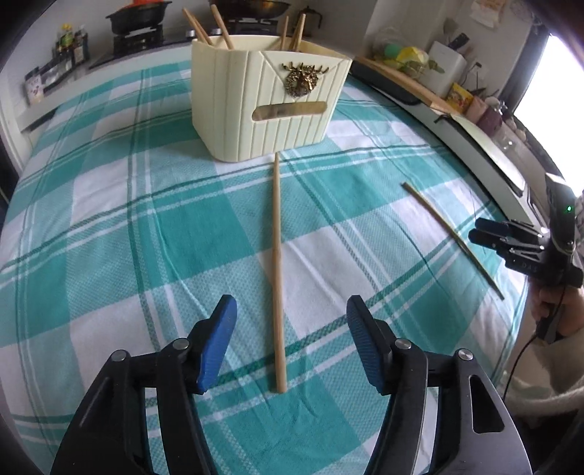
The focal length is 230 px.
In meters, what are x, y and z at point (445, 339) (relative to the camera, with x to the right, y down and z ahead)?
(0.153, 0.097, 0.169)

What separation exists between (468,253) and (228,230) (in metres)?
0.308

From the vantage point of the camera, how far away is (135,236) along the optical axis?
16.3 cm

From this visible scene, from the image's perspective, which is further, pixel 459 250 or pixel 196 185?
pixel 459 250

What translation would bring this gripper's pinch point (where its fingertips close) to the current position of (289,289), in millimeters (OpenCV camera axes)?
(-1, 1, 40)

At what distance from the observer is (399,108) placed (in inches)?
19.04

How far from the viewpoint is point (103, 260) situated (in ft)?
0.474

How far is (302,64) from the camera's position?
16.2cm

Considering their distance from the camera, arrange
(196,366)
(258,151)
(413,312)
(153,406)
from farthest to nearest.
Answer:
(258,151) → (413,312) → (153,406) → (196,366)

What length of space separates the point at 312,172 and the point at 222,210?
0.113 metres

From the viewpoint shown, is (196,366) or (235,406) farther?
(235,406)

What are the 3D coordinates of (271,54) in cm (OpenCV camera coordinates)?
(-1.6, -15.8, 14.1)

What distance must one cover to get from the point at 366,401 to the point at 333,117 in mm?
397

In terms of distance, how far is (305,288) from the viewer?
17.3 cm

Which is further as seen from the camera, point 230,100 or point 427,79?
point 427,79

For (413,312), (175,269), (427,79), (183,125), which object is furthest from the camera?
(427,79)

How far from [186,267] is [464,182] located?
504 millimetres

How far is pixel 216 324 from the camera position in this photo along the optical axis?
0.282ft

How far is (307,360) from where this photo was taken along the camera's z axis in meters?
0.144

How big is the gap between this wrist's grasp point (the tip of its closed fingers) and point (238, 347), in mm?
52

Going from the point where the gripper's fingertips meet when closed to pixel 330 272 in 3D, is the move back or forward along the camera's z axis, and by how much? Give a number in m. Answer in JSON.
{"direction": "forward", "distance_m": 0.055}

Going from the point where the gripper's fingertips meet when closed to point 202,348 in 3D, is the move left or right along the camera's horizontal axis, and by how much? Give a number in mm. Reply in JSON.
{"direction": "left", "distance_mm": 31}

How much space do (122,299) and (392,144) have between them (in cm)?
43.1

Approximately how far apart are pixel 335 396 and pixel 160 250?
176mm

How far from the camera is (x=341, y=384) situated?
13.7 centimetres

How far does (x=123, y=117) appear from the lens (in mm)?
255

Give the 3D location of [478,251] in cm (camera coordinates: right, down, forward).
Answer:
(28.4, 1.5, 25.2)
